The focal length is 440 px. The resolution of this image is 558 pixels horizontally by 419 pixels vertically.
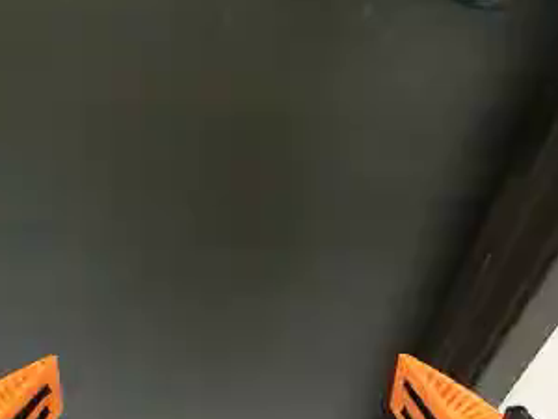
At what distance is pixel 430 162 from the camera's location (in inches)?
16.16

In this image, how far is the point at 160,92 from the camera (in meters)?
0.364

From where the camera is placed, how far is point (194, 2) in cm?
33.4

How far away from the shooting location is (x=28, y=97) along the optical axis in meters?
0.359

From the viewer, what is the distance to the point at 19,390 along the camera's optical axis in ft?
0.459

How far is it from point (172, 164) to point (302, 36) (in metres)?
0.148

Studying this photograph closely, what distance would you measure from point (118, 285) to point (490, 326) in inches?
14.86

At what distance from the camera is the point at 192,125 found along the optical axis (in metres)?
0.380

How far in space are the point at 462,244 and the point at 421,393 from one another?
32.9 cm

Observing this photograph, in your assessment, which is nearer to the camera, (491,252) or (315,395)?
(491,252)

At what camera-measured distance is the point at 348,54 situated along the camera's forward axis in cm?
35.9

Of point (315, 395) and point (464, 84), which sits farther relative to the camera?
point (315, 395)

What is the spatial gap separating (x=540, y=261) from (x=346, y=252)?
159 mm

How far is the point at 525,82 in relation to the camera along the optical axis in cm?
37.8

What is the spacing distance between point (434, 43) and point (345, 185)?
126 millimetres

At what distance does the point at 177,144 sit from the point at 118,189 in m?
0.075

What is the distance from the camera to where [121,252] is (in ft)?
1.464

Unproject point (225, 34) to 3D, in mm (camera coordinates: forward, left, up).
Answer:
(346, 41, 128)

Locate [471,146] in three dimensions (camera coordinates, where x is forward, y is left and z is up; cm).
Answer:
(40.4, -15.7, 5.0)

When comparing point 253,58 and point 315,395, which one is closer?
point 253,58

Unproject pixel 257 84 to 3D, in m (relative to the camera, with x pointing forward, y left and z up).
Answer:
(0.366, 0.019, 0.096)
